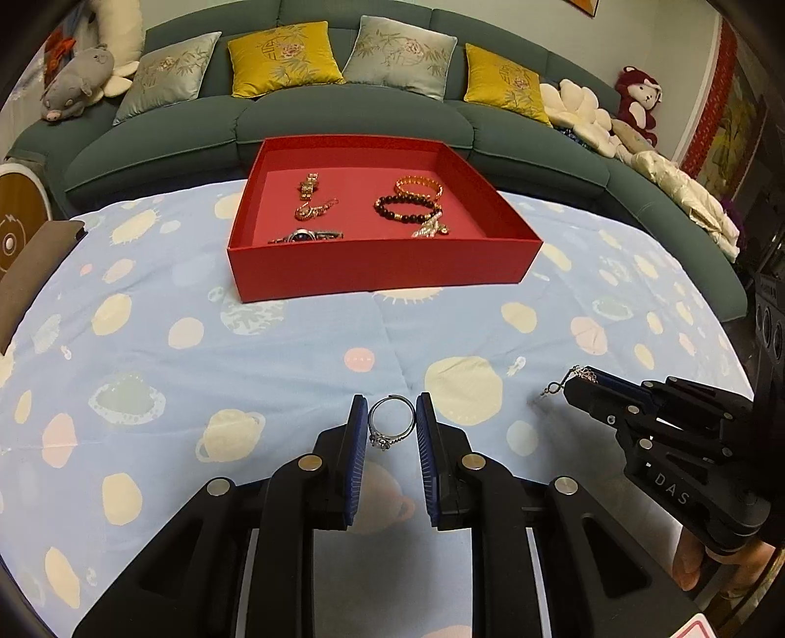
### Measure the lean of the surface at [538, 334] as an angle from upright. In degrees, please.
90

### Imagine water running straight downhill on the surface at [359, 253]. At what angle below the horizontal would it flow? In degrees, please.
88

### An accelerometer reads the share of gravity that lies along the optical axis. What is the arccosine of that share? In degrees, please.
40

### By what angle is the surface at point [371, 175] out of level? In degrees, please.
4

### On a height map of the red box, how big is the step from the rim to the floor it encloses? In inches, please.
1.8

